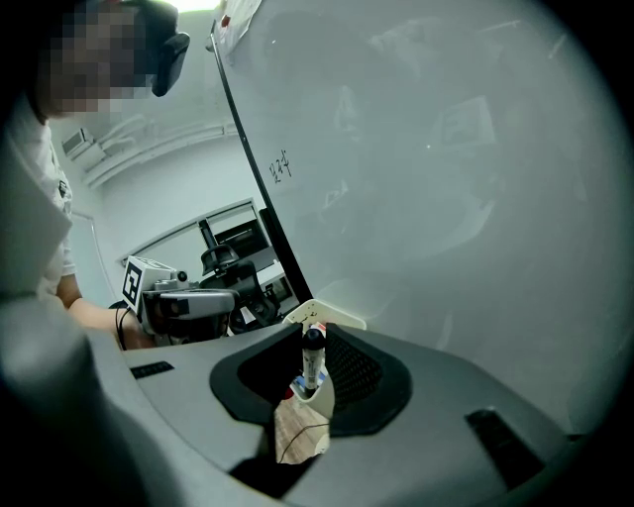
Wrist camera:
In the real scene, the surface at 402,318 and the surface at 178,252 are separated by 252.3 cm, point to point.
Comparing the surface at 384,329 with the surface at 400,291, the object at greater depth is the surface at 384,329.
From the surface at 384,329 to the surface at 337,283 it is 7.1 cm.
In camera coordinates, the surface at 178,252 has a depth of 164.9 cm.
